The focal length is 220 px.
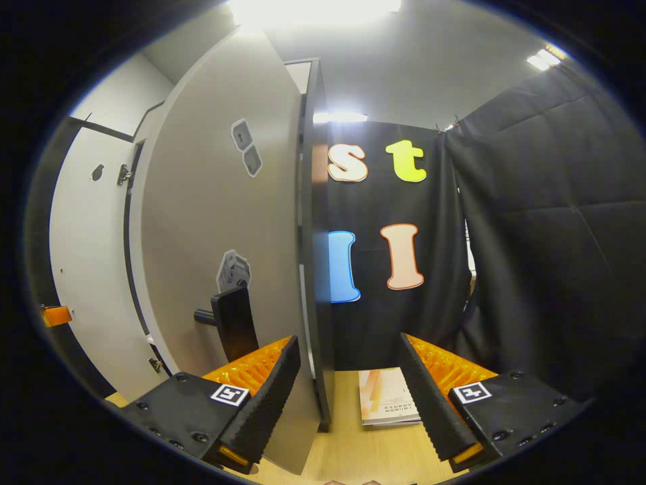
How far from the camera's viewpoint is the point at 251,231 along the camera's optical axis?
0.678 feet

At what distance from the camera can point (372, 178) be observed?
0.92 metres

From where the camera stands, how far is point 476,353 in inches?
25.38

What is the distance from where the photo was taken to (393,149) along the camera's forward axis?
951mm

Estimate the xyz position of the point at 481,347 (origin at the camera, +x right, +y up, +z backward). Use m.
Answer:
(0.669, -0.517, -0.625)

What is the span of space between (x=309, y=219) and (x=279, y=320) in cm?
17.0

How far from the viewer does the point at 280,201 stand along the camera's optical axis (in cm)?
27.5

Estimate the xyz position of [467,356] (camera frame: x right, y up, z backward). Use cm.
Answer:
(66.0, -60.9, -69.6)

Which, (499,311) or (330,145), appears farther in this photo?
(330,145)

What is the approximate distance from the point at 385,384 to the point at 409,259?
0.59 m

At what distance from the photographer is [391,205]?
0.90m

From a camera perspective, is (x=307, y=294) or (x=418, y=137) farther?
(x=418, y=137)

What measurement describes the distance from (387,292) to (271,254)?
72.8 centimetres

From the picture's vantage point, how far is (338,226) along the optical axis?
0.88 metres

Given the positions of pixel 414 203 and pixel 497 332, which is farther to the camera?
pixel 414 203

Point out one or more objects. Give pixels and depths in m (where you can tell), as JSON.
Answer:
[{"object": "black handle", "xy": [231, 323]}, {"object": "thin booklet", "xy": [386, 403], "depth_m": 0.424}]

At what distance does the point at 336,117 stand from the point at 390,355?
1414 millimetres

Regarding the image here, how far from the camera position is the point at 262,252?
228 mm
